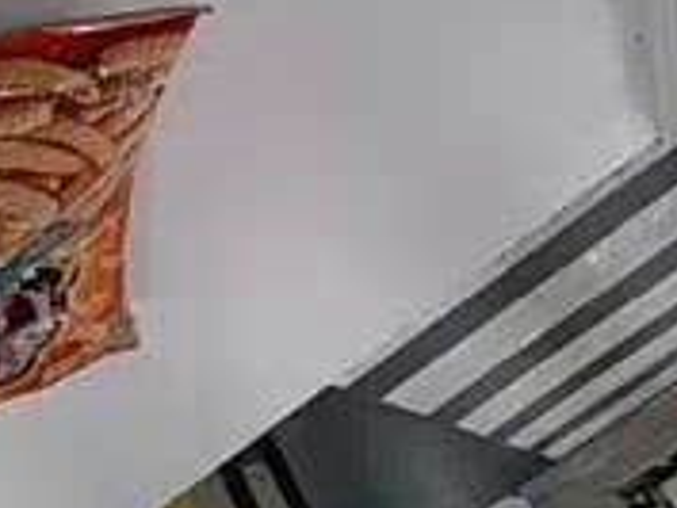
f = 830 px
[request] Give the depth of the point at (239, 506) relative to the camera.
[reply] ~2.40 m
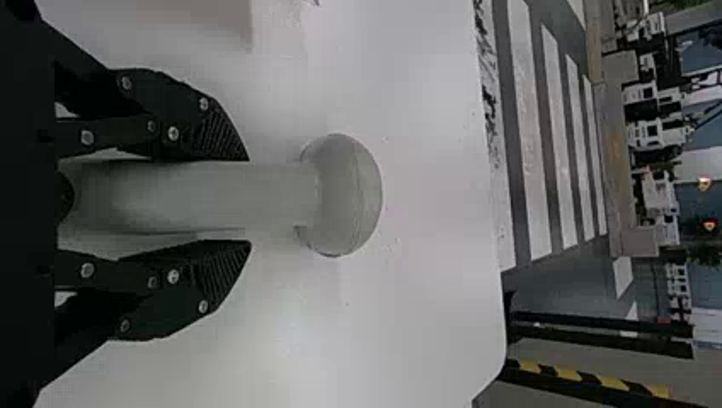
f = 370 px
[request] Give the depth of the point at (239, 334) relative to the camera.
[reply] ~0.21 m
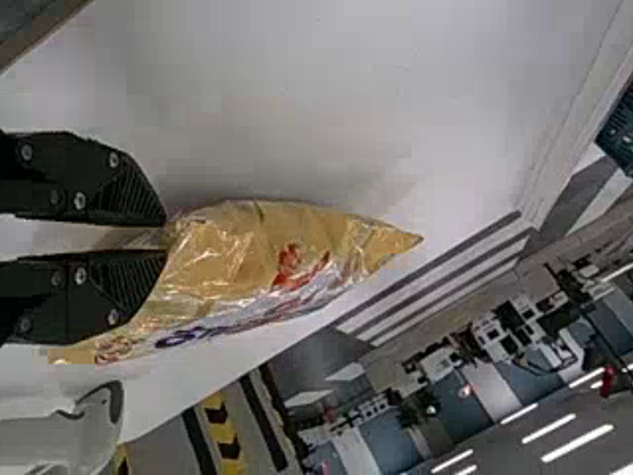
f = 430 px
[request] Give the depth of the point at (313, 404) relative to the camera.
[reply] ~9.54 m
